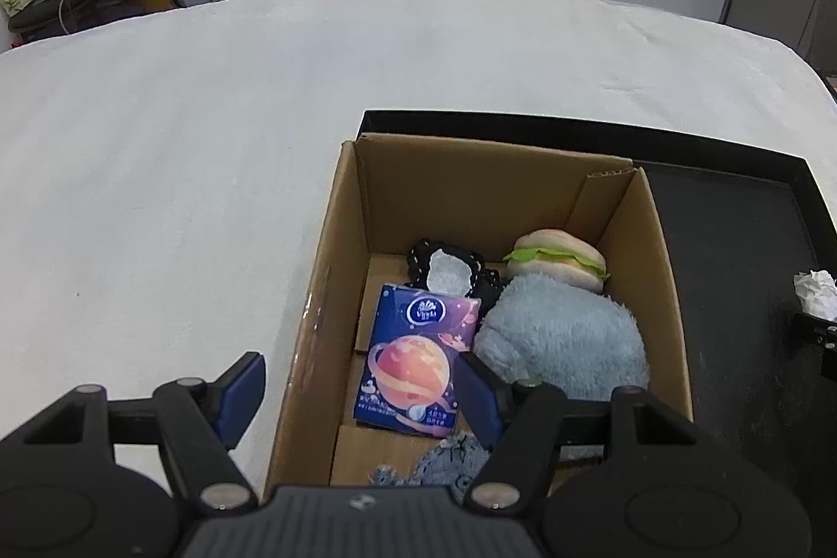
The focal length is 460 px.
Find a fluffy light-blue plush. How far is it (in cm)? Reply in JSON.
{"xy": [549, 331], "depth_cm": 17.6}
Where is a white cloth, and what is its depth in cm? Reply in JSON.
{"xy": [105, 205], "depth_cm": 38.9}
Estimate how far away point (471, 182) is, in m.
0.240
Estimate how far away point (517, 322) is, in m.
0.189
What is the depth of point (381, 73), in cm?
45.5
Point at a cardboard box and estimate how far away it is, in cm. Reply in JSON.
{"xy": [477, 197], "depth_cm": 24.7}
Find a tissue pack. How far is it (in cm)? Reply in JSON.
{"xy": [422, 331], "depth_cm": 23.0}
